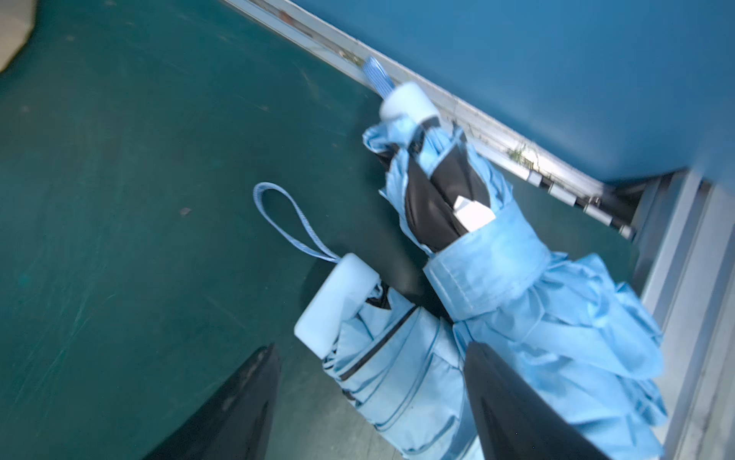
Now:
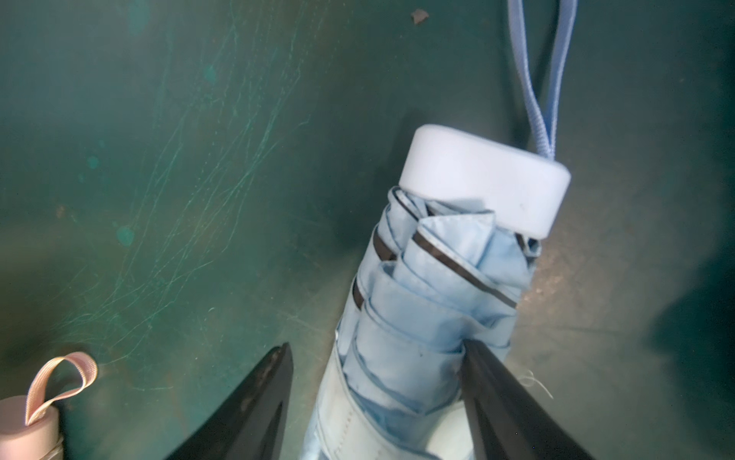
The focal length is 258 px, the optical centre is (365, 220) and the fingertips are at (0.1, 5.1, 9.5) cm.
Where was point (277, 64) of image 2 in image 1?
[86, 259]
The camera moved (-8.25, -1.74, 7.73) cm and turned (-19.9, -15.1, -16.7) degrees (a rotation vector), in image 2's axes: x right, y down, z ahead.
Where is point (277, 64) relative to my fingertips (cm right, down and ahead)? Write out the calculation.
In image 1: (86, 259)
Lens distortion: small
Corrected for the turn = (86, 259) rotated by (19.9, 15.1, 16.7) degrees = (205, 109)
Parallax in x = 205 − 277 = -72 px
Pixels from centre = 205 − 365 = -160 px
Depth = (focal length × move right − pixels from centre × move ahead) / parallax = (258 × (-8.25) − (-160) × 7.73) / (-72) = (-2128.5 − (-1236.8)) / (-72) = -891.7 / (-72) = 12.4 cm
Right of the camera ≈ -4.3 cm
Down from the camera ≈ -7.0 cm
From the fingertips = (right, down, depth) − fingertips = (-4.3, -7.0, 12.4) − (0.1, 5.1, 9.5) = (-4.4, -12.1, 2.9) cm
Between the fingers? no
